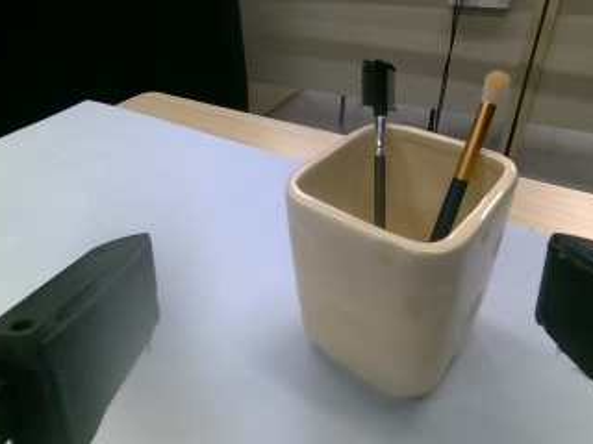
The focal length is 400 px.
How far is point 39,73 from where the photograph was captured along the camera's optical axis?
0.920 meters

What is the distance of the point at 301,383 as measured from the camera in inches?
8.70

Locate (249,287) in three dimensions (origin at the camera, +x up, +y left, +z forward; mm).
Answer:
(-45, 32, 280)

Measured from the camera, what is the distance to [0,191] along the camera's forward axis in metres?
0.409

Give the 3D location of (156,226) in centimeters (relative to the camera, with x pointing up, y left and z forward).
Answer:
(-0.4, 11.7, 34.2)

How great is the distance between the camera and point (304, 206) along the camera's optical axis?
165mm

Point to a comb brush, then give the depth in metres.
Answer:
[377, 87], 0.205 metres

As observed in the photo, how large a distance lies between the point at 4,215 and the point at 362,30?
1320 millimetres

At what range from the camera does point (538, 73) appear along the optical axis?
1.209 m

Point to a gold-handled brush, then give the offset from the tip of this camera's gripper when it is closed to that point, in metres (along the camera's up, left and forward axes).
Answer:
(473, 150), offset (0.039, -0.068, 0.068)

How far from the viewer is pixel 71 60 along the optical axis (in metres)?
0.963

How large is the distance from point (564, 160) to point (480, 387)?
167.0 centimetres

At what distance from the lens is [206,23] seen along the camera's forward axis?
1.199 metres

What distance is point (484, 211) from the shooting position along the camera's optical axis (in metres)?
0.151

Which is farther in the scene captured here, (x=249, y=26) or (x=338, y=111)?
(x=338, y=111)

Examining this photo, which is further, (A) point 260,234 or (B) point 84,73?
(B) point 84,73

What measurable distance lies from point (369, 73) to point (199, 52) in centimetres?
114.7

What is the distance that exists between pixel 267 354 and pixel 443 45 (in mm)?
1325
